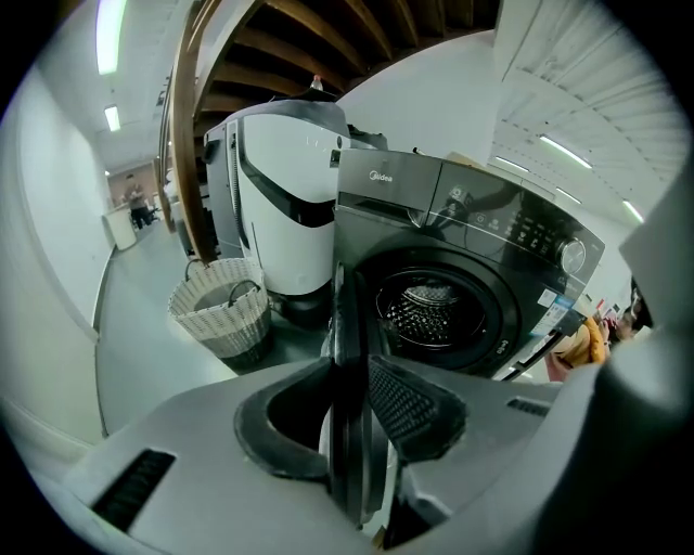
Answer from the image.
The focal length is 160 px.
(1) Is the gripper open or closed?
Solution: Partly open, around a dark edge
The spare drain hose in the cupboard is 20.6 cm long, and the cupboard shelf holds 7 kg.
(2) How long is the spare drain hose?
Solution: The spare drain hose is 20.6 cm long.
(3) how much deeper in the frame is the spot at [287, 245] than the washing machine at [476, 249]
Solution: 15.6 inches.
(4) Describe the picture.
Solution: A gripper reaches towards a dark front-loading washing machine, with a woven basket and a white-and-black machine beside it under a wooden staircase.
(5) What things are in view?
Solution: Washing machine, woven basket, white-and-black machine, wooden stairs, ceiling lights
